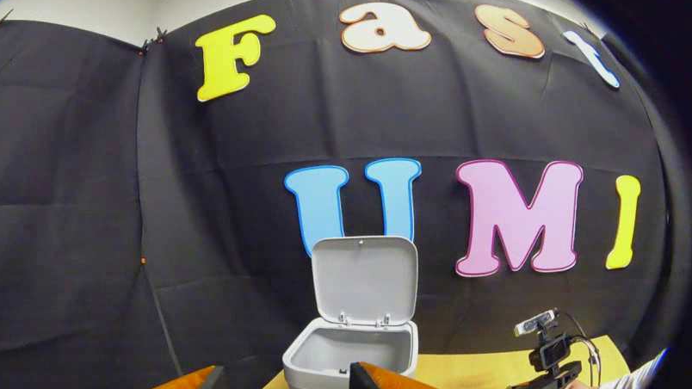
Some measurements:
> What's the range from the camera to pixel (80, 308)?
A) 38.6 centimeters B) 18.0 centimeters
A
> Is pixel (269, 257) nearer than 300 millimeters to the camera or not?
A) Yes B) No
B
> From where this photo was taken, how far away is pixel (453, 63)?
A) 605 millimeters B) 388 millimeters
A
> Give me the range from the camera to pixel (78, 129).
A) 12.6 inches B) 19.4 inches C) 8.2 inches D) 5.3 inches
B
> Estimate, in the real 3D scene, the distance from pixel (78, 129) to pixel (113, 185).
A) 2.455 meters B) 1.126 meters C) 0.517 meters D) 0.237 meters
D
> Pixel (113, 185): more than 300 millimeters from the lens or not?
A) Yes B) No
A
